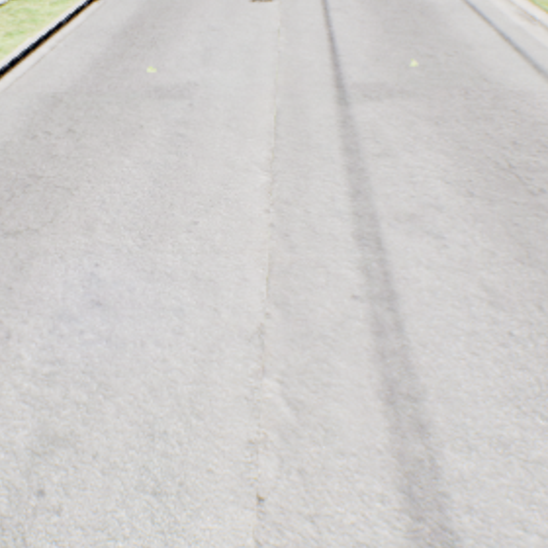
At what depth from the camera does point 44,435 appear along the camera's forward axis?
3.72 meters

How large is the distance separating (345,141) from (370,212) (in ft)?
5.04

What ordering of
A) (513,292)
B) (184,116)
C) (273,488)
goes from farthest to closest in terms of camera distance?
(184,116), (513,292), (273,488)

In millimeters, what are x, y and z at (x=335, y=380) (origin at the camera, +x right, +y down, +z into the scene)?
(348, 634, 4220)

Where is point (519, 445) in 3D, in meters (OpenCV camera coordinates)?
(1.29, 0.89, 3.91)

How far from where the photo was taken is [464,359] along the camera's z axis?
4.43m

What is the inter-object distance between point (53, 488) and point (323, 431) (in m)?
1.55

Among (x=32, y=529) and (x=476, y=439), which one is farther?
(x=476, y=439)

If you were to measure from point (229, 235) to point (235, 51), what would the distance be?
556 centimetres

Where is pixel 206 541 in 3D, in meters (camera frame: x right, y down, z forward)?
(-0.36, 1.28, 3.32)

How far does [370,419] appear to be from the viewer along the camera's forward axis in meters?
3.99

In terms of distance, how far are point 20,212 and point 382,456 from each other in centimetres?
388

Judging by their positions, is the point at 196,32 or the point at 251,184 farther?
the point at 196,32

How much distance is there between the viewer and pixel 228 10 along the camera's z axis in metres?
12.3

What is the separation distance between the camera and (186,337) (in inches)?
175

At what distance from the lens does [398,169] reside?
6.56 m

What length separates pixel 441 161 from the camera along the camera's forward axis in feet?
22.0

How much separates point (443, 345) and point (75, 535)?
2.58 metres

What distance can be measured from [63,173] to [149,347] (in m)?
2.92

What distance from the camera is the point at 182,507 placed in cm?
345

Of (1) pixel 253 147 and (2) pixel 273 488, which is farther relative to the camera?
(1) pixel 253 147

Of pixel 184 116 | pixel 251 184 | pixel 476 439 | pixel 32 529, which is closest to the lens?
pixel 32 529

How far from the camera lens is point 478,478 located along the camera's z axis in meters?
3.73
